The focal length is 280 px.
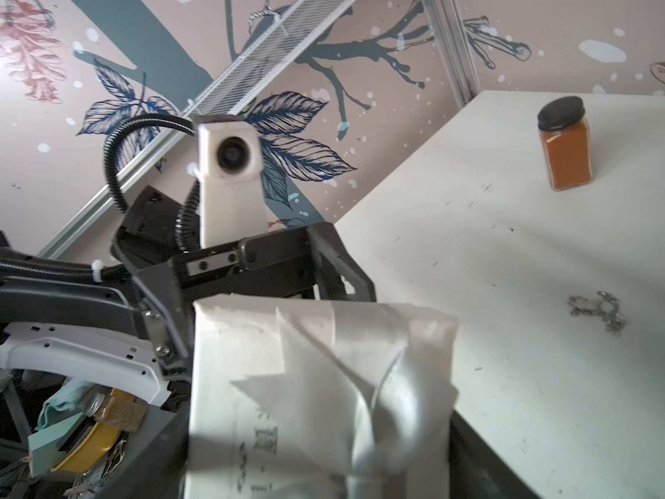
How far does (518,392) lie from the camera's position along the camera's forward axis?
0.979ft

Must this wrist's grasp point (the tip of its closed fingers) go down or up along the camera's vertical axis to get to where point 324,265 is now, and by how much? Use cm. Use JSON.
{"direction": "up", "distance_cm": 3.9}

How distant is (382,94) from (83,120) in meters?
0.61

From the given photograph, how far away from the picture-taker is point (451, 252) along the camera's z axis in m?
0.45

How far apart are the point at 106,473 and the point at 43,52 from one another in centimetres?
78.5

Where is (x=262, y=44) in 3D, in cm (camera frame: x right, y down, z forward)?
(-12.9, -35.2, 50.6)

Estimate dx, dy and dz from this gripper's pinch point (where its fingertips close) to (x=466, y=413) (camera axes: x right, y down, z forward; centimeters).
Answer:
(14.8, 11.5, 21.6)

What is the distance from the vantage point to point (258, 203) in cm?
20.3

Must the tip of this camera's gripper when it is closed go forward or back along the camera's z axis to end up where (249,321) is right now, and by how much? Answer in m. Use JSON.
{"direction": "back", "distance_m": 0.023}

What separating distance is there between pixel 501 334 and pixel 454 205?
233mm

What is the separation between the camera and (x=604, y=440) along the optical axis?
9.78 inches

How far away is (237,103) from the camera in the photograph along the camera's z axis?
1.664 feet

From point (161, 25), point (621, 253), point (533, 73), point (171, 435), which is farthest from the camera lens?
point (533, 73)

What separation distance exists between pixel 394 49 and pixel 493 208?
410 millimetres

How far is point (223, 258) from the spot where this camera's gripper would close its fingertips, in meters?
0.13

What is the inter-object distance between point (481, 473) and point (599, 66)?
64.4 cm

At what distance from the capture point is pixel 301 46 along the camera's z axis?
0.51 meters

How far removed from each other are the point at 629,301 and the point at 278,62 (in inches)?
22.91

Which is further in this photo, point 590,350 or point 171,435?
point 590,350

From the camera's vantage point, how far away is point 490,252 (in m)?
0.41

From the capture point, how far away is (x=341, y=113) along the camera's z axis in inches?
25.43

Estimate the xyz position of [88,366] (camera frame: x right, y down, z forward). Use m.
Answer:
(-0.299, 0.133, 0.327)

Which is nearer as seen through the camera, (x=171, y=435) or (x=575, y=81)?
(x=171, y=435)

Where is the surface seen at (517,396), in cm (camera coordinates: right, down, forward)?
(18.7, 13.9, 29.6)

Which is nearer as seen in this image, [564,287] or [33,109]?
[564,287]

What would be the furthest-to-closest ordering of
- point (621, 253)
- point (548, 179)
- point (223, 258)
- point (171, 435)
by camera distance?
point (548, 179) → point (621, 253) → point (223, 258) → point (171, 435)

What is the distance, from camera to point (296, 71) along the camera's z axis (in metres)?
0.58
